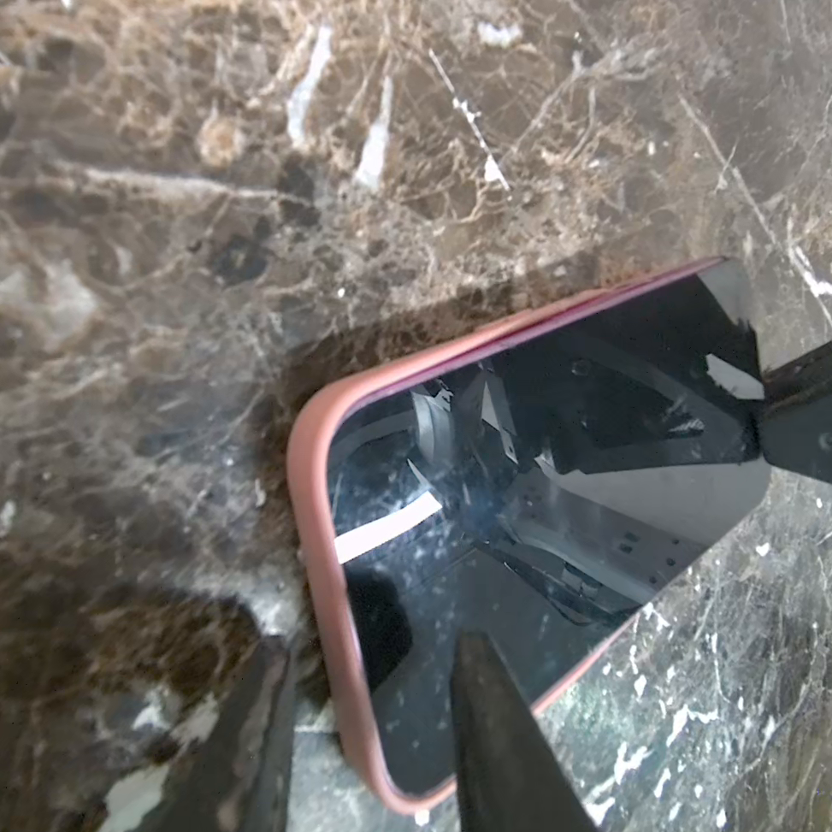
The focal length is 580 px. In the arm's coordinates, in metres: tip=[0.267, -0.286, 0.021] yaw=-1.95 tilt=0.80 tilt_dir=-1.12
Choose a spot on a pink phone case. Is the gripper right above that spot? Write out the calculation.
Pink phone case: pixel (314, 470)
Spot straight below the gripper: (367, 677)
Gap right in the picture ≈ -0.011 m
Gap up in the picture ≈ 0.032 m
Picture right, in the arm's axes = (cos(yaw), sin(yaw)) = (cos(-1.95), sin(-1.95)) = (-0.370, -0.929)
Picture up, in the arm's axes = (-sin(yaw), cos(yaw)) = (0.929, -0.370)
Move = gap right × picture right + gap up × picture up = -0.011 × (-0.370, -0.929) + 0.032 × (0.929, -0.370) = (0.034, -0.002) m
Goal = tip + move = (0.267, -0.286) + (0.034, -0.002) = (0.301, -0.288) m
Distance to move = √(0.034² + (-0.002)²) = 0.034 m
Lined up (within 0.02 m)? 0.034 ≥ 0.02, so no
